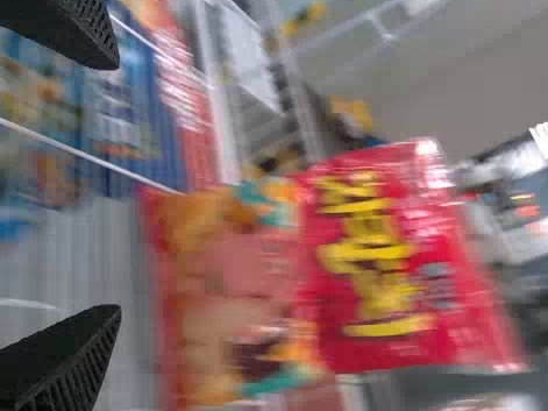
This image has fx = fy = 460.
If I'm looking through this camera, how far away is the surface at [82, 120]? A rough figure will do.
~17 inches.
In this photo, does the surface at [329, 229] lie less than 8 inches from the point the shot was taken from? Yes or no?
No.
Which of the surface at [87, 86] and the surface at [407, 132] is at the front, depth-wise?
The surface at [87, 86].
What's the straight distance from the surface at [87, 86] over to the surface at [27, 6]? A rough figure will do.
~14 inches.
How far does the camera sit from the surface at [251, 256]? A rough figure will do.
~11 inches.
